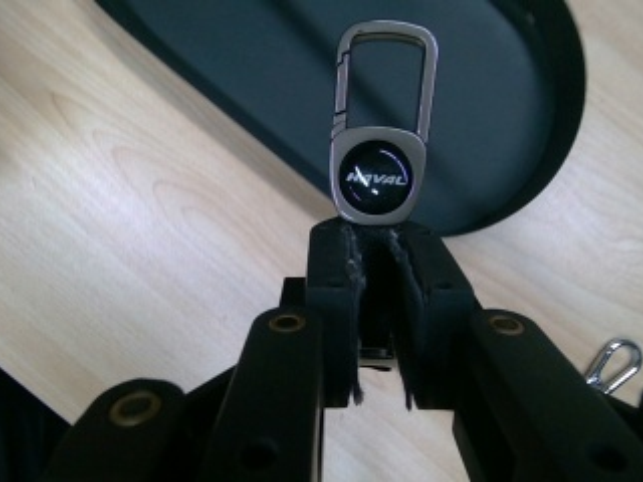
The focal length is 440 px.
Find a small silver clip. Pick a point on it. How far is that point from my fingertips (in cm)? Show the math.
Where the fingertips would meet: pixel (369, 266), depth ≈ 11.2 cm
Small silver clip: pixel (617, 346), depth ≈ 25.3 cm
Ahead = object depth - fingertip depth = 25.3 - 11.2 = 14.1 cm
Right of the fingertips ≈ 15.6 cm
Down from the fingertips ≈ 5.5 cm
Straight-line distance = √(ahead² + right² + down²) = √(14.1² + 15.6² + 5.5²) = 21.7 cm
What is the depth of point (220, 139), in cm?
24.4
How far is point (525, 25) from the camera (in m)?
0.240
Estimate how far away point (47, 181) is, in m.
0.244
